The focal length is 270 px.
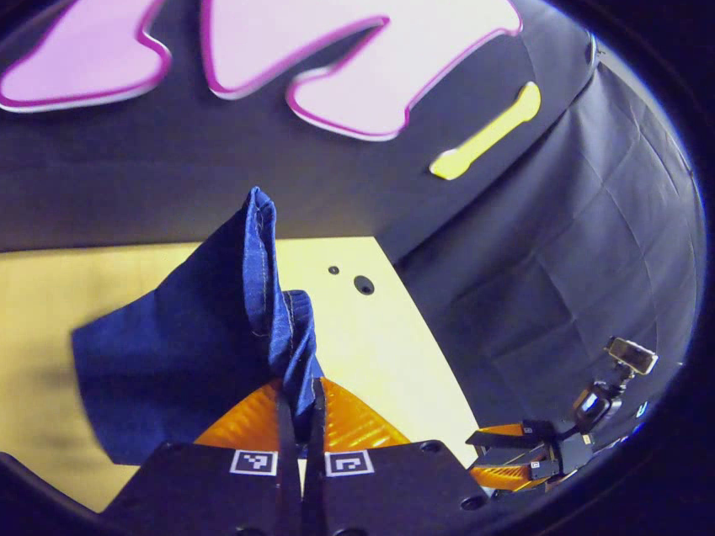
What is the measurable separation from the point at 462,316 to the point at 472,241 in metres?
0.211

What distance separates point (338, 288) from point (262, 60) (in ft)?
1.268

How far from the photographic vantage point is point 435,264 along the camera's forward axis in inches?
23.43

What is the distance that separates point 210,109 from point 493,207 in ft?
1.626

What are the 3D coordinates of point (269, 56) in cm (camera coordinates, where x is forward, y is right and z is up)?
(10.2, -4.1, 13.7)

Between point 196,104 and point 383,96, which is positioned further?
point 383,96

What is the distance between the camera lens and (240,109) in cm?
13.8

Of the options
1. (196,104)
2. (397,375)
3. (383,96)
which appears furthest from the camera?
(397,375)

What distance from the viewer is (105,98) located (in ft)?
0.225

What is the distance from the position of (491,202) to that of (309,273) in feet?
1.229

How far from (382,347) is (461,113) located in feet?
1.286

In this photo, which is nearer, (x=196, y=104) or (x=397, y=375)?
(x=196, y=104)

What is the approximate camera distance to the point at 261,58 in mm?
101

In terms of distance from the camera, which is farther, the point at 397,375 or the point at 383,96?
the point at 397,375

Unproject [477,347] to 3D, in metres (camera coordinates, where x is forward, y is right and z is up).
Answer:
(0.615, 0.313, -0.225)

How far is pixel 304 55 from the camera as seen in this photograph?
0.361 ft

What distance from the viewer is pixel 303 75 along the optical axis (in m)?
0.128

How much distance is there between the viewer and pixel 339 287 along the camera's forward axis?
44.9cm

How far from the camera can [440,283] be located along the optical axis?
0.607 m

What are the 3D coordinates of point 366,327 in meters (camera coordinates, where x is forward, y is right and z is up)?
(0.435, 0.018, -0.111)

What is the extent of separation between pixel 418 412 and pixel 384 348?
0.147m

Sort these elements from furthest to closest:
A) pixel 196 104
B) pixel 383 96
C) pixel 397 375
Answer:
pixel 397 375
pixel 383 96
pixel 196 104

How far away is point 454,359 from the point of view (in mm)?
611
